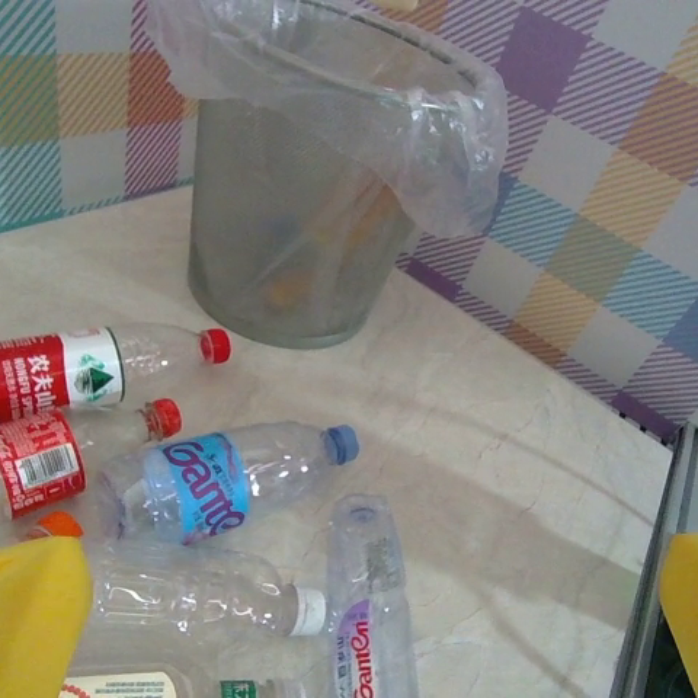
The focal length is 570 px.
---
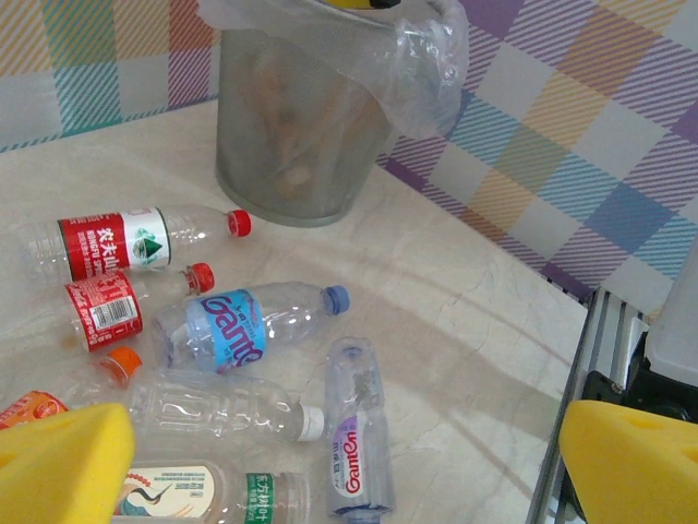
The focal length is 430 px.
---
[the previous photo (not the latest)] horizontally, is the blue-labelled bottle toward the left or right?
left
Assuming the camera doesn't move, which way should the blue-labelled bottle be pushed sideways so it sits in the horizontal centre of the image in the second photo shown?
right
